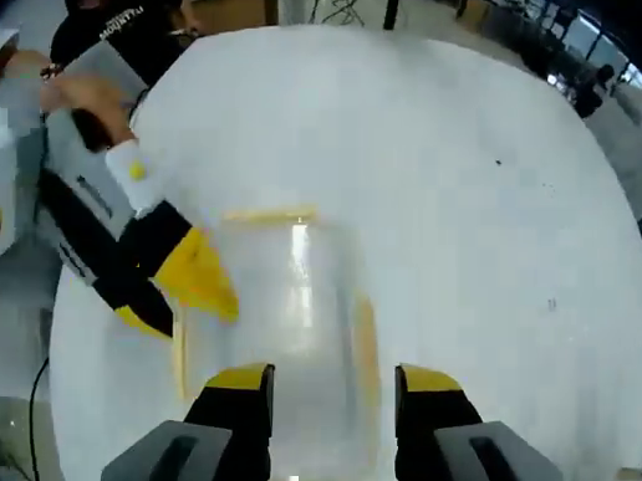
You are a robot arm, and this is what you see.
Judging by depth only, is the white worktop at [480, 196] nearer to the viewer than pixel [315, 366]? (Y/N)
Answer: N
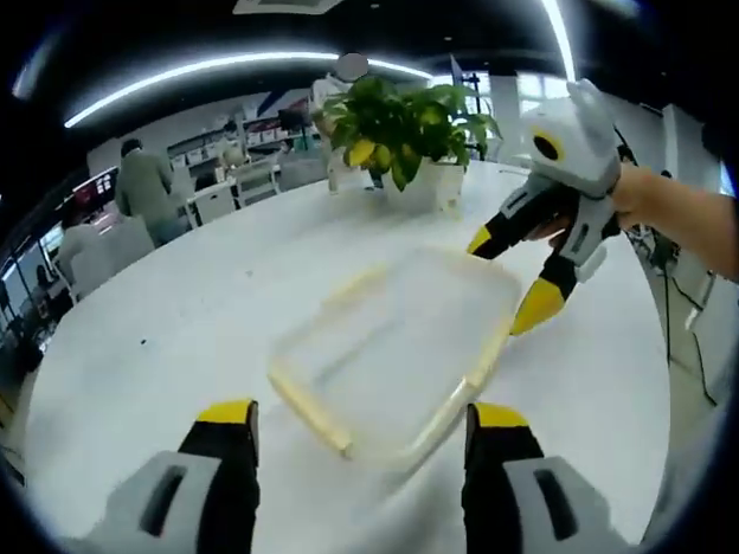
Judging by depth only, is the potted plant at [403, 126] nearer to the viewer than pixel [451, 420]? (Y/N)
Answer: N
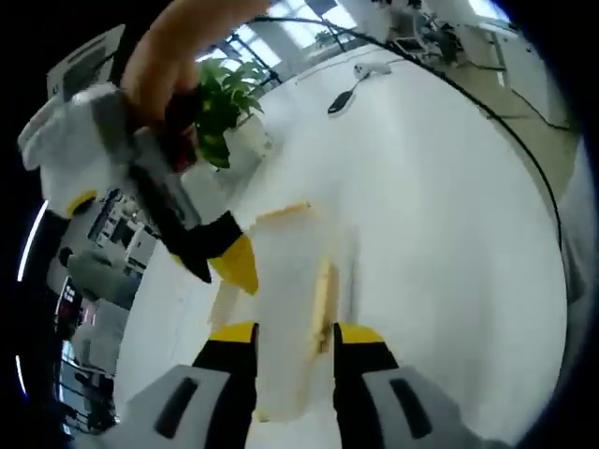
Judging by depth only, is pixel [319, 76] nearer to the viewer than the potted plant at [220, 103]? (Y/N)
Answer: N
